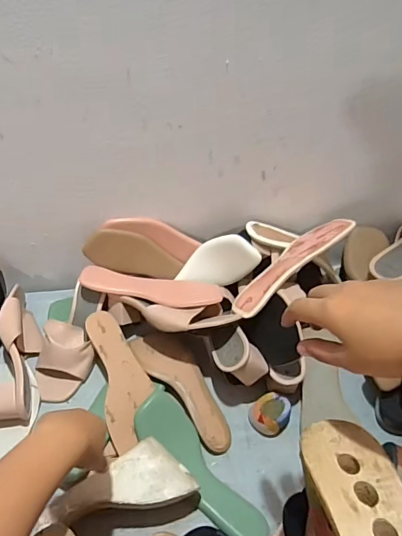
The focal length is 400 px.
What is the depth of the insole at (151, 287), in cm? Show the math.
Opposite edges: (78, 277), (222, 300)
Real size ≈ 25.3 cm
Size in the image = sqrt((222 - 78)^2 + (300 - 277)^2) = 146 px
Depth = focal length * real size / size in the image = 400 * 25.3 / 146 = 69.3 cm
